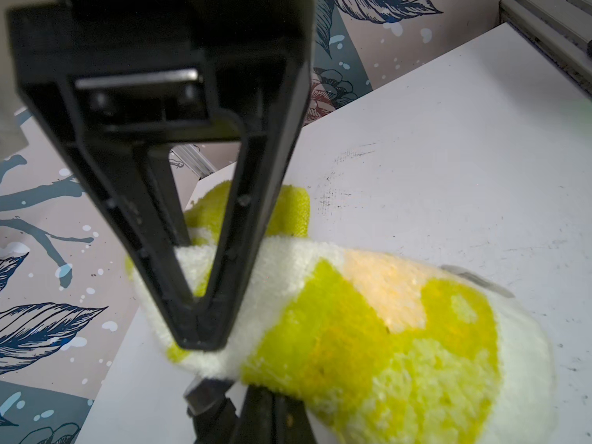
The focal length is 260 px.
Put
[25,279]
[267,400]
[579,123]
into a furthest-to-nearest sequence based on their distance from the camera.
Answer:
1. [25,279]
2. [579,123]
3. [267,400]

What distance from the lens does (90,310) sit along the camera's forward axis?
47.9 cm

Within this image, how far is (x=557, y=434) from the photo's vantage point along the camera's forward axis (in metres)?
0.18

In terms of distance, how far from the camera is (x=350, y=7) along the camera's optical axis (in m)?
0.47

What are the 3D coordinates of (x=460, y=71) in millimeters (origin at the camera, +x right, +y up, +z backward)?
(242, 210, -413)

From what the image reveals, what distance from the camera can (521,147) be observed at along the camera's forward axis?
0.30 meters

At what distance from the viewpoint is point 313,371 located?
3.03 inches

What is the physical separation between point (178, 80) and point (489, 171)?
336mm

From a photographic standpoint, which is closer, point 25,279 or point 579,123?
point 579,123

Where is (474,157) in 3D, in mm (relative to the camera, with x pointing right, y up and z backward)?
(199, 69, -317)

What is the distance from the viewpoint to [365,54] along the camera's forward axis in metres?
0.53

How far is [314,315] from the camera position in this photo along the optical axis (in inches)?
3.11

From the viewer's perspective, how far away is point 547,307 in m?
0.21

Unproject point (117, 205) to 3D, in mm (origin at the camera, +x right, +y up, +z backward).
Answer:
(-46, 4, -63)

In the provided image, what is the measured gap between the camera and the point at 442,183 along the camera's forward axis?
319 millimetres

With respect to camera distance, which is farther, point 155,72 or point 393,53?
point 393,53

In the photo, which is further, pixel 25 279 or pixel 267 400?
pixel 25 279

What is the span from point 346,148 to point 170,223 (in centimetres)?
41.0

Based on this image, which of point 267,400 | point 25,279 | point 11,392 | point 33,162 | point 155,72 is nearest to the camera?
point 155,72

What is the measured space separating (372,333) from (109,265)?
2.014 ft

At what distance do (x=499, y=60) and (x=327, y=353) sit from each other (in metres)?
0.47

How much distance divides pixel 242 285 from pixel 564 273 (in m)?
0.26
